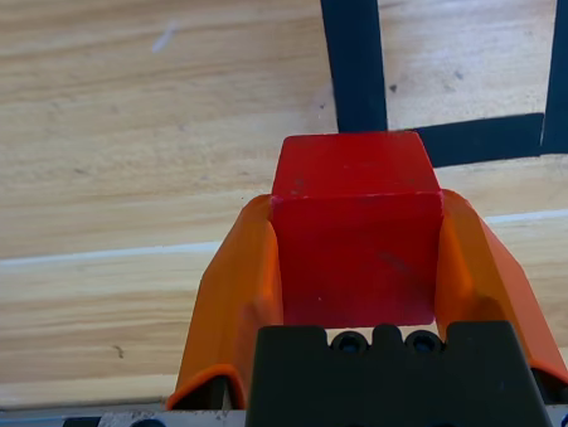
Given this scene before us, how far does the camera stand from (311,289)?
0.125m

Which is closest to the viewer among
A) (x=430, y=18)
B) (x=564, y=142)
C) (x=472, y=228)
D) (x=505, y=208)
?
(x=472, y=228)

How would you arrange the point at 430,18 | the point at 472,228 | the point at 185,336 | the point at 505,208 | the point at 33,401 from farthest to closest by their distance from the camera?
the point at 33,401 → the point at 185,336 → the point at 505,208 → the point at 430,18 → the point at 472,228

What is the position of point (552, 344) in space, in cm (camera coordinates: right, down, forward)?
(4.8, 2.4, 8.7)

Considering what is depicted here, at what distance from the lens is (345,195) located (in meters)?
0.112

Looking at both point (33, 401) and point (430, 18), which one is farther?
point (33, 401)

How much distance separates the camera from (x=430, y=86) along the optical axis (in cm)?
18.2

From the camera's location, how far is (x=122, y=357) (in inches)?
11.41

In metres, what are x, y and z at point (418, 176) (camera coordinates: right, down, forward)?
(0.032, -0.009, 0.116)

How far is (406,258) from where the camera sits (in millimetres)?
119

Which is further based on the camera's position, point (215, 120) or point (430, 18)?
point (215, 120)

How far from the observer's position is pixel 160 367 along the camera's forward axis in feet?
0.959

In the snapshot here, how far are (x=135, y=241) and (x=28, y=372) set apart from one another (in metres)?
0.130

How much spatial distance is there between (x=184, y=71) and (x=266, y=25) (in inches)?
1.44

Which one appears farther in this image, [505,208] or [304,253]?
[505,208]

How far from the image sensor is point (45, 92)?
0.656 ft

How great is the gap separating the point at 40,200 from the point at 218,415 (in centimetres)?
18.7

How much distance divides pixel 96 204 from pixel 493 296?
18.6 centimetres

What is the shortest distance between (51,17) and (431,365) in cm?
18.1

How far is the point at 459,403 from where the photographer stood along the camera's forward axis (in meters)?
0.064

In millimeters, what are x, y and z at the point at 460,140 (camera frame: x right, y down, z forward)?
(71, -29, 194)

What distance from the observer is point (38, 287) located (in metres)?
0.264

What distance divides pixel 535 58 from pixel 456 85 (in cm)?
3.0
